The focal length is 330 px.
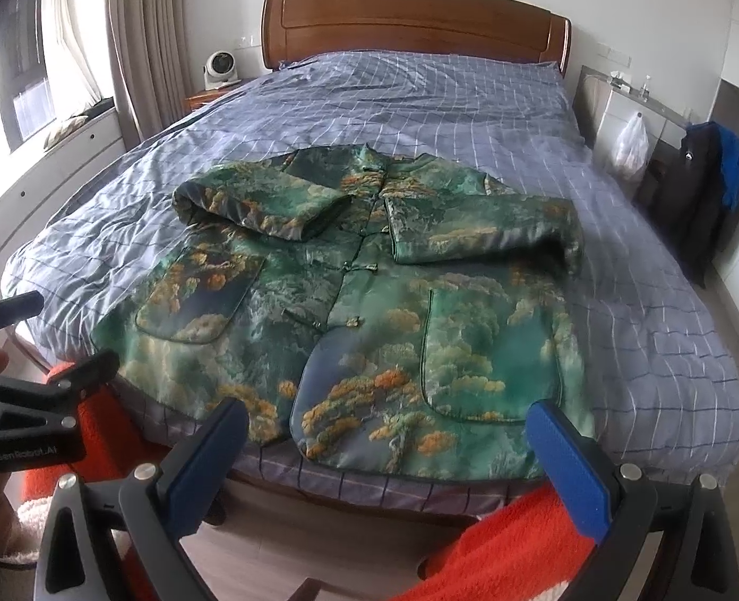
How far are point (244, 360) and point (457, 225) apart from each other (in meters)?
0.297

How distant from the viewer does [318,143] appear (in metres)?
0.692

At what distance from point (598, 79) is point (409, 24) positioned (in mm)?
1087

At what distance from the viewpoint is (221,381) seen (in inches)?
10.70

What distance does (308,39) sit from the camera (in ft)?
4.742

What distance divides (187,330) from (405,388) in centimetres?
21.9

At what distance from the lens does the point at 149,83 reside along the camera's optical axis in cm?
141.6

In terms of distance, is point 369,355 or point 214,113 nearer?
point 369,355

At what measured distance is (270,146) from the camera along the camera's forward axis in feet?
2.261

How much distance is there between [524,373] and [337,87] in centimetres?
128.7

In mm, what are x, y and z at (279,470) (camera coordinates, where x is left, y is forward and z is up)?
(110, 343, -201)

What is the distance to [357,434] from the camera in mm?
250

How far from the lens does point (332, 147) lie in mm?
602

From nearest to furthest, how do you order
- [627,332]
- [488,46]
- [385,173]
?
[627,332] < [385,173] < [488,46]

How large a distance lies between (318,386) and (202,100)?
2162mm

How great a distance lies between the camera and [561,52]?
1.189 metres

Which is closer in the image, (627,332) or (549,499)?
(549,499)

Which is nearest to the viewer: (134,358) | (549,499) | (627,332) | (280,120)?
(549,499)

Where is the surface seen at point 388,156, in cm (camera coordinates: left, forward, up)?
(-3.7, 62.2, 29.4)

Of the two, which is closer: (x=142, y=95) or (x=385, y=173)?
(x=385, y=173)

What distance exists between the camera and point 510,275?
358 millimetres

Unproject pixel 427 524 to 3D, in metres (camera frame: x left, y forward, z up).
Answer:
(-0.126, 0.617, -0.515)

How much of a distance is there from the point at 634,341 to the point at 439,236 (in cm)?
30.7
